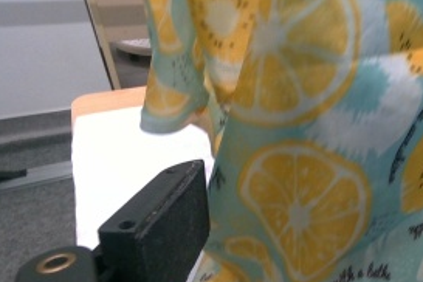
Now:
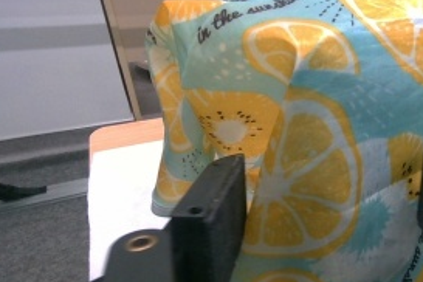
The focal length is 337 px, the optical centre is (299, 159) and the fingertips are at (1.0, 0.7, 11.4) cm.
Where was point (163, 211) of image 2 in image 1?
[153, 128]
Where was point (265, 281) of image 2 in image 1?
[260, 159]
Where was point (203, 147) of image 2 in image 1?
[191, 57]
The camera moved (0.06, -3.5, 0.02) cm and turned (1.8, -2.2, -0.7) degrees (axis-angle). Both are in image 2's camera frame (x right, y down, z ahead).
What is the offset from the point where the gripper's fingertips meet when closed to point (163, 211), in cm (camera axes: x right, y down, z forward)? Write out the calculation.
Same point in image 1: (153, 128)
Lens distortion: small
Without the rotation = (153, 128) rotated by (-1.8, 2.2, 0.7) degrees = (169, 137)
Shift in y = 137 - 211 = -74 px
Pixels from centre = 137 - 159 = -22 px
Depth = (focal length * move down - pixels from centre * move ahead) / shift = (337 * (-3.5) - (-22) * 0.02) / (-74) = (-1179.5 - (-0.44)) / (-74) = -1179.06 / (-74) = 15.9 cm
Right of the camera = (x - centre x) * depth / focal length = (163 - 299) * 15.9 / 337 = -6.4 cm
Down from the camera = (y - centre y) * depth / focal length = (211 - 159) * 15.9 / 337 = 2.5 cm
From the fingertips = (right, down, depth) - fingertips = (-6.4, 2.5, 15.9) - (1.0, 0.7, 11.4) = (-7.4, 1.8, 4.5) cm
Is that point where the fingertips would close? no
